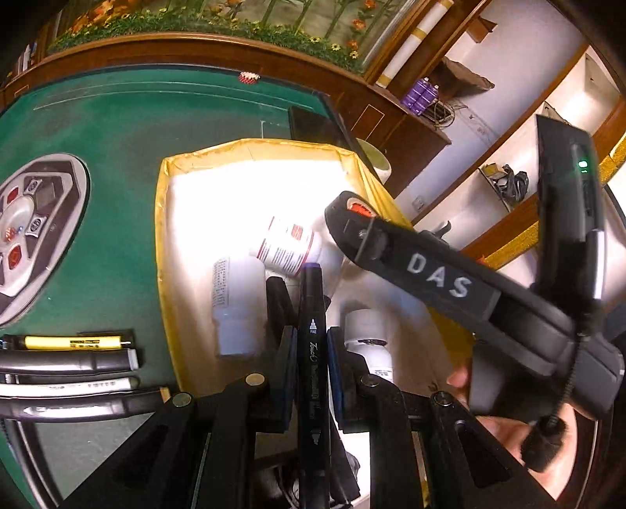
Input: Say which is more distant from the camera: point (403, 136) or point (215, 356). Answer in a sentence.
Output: That's point (403, 136).
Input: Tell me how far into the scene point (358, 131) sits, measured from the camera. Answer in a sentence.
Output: Point (358, 131) sits about 44.6 in away.
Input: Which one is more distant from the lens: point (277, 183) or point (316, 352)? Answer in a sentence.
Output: The more distant is point (277, 183).
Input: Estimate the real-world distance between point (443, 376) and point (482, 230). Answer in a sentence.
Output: I'd say 44.3 in.
